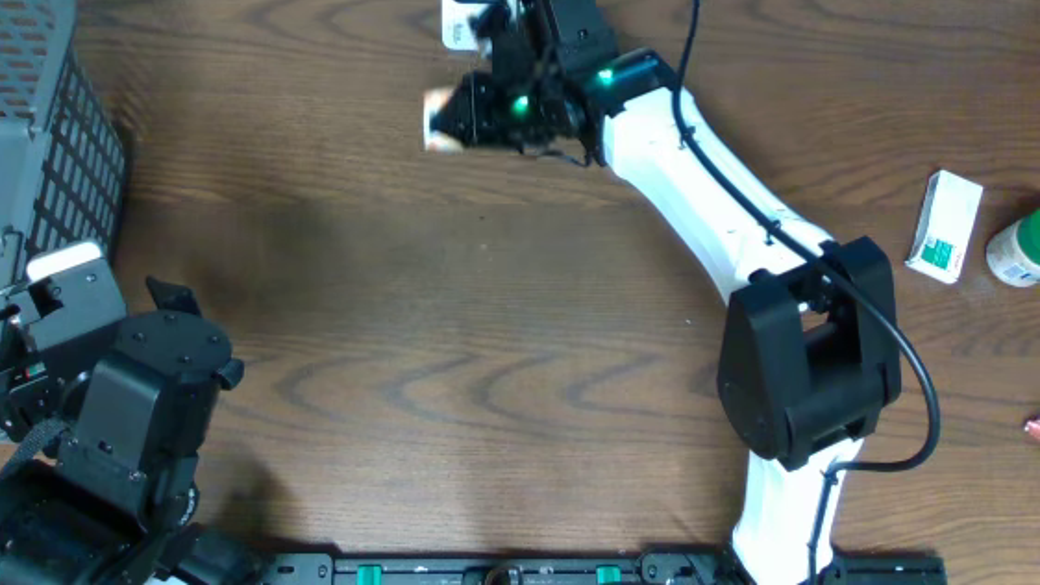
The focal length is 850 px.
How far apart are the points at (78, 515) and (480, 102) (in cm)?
47.4
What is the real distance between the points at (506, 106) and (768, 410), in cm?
36.0
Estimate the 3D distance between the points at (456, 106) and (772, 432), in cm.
43.7
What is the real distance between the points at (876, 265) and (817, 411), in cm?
9.4
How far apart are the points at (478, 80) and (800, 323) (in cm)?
37.3
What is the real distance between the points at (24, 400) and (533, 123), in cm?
44.6
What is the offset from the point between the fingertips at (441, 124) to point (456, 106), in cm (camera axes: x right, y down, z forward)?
1.5, -1.2, -3.7
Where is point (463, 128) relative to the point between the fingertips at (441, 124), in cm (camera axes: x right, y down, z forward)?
2.1, 1.6, -8.5
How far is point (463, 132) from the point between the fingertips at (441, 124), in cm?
9.0
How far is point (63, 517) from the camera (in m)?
0.40
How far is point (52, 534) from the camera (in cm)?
39.3
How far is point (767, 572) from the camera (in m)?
0.66
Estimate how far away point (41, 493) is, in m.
0.41
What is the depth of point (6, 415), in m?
0.53
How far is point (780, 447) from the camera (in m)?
0.51
